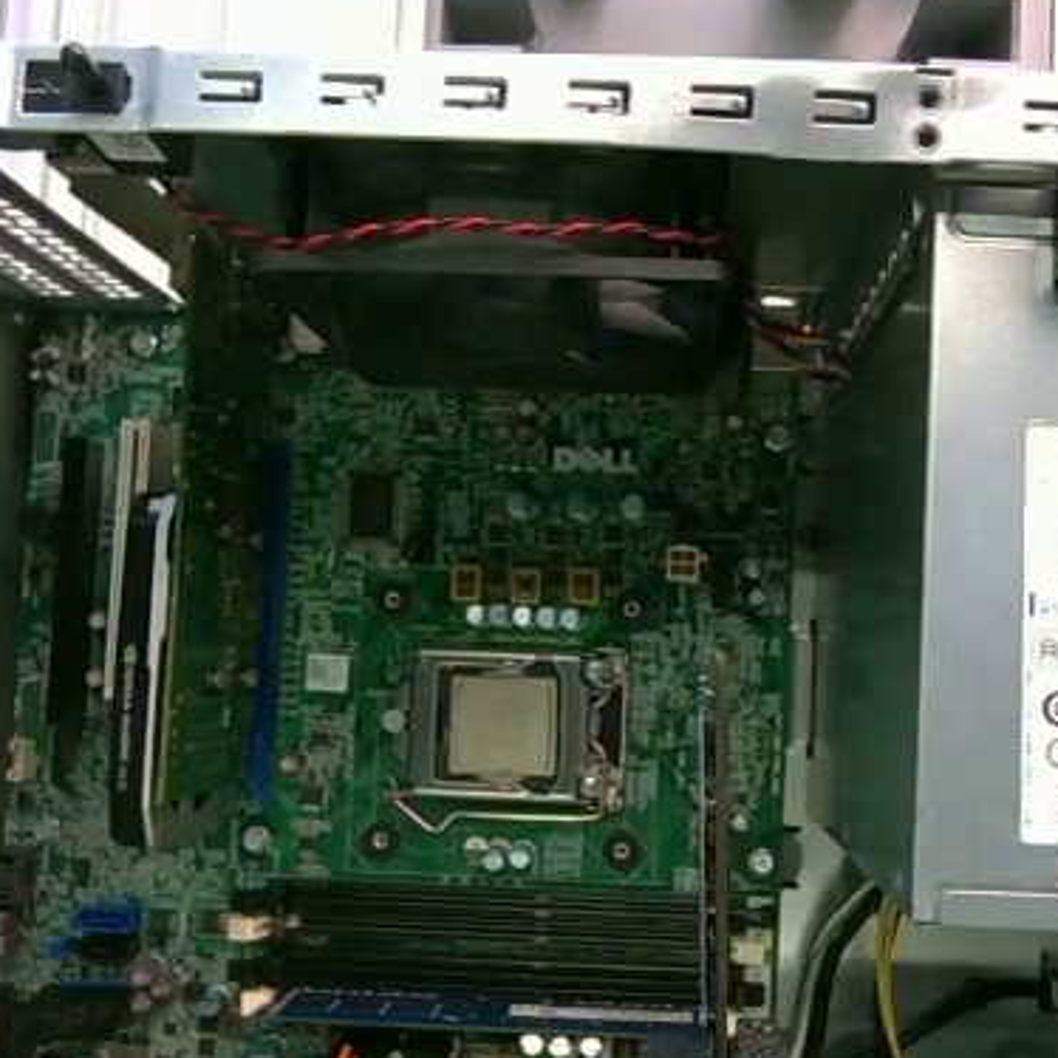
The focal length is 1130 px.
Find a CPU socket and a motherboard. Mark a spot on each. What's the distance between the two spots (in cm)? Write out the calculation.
CPU socket: at (513, 725), depth ~ 34.3 cm
Motherboard: at (386, 660), depth ~ 35.0 cm
Offset in the image plane ~ 4.5 cm
Depth offset = 35.0 - 34.3 = 0.7 cm
Straight-line distance = sqrt(offset in the image plane**2 + depth offset**2) = sqrt(4.5**2 + 0.7**2) = 4.6 cm
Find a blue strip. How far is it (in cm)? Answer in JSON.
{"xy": [281, 462], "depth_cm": 35.0}
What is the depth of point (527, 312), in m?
0.252
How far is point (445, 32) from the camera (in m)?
0.343
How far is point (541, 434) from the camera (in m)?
0.354
